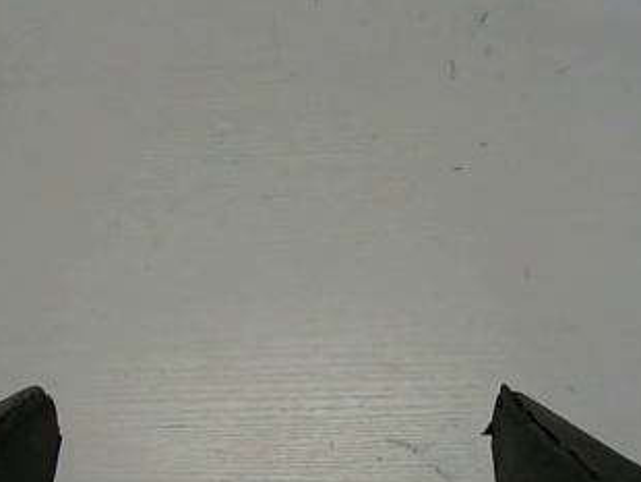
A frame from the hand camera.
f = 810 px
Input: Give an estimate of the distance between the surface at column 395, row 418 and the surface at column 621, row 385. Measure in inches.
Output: 4.5 in
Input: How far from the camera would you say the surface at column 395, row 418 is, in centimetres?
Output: 40.1 cm
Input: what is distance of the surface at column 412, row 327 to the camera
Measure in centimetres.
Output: 42.3 cm
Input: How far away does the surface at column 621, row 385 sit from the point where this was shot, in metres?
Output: 0.401 m
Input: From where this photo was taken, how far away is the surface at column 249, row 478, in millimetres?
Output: 393 mm
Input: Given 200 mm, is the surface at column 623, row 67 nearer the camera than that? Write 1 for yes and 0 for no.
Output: 0
